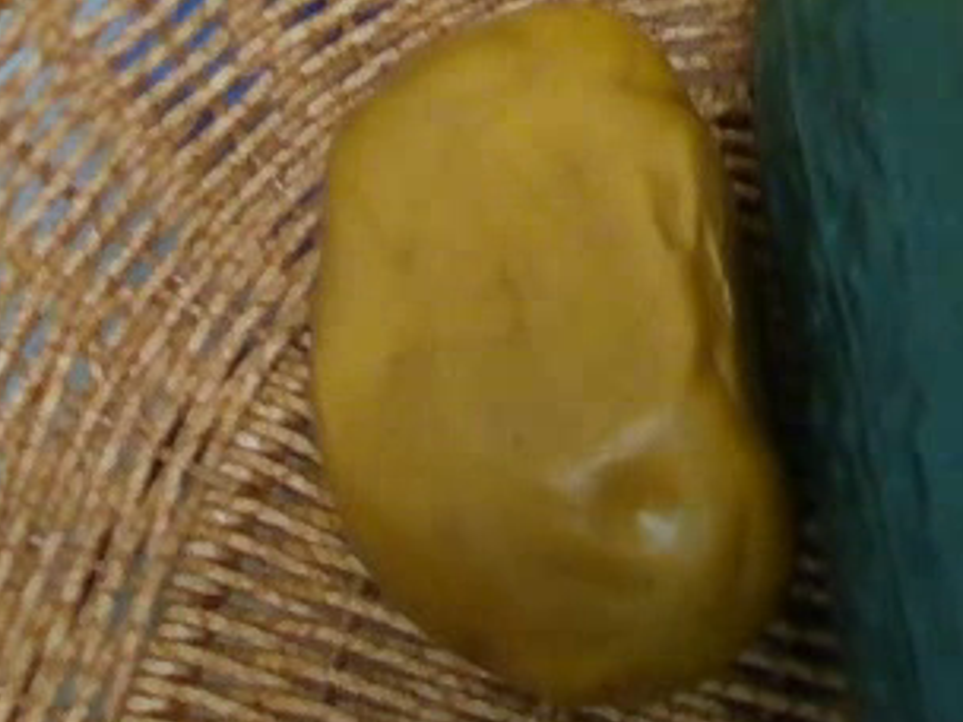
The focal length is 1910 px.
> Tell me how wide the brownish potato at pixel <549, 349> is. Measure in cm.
About 5.4 cm
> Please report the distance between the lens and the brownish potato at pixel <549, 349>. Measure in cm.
About 23.7 cm
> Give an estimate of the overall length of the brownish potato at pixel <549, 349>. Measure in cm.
About 9.2 cm
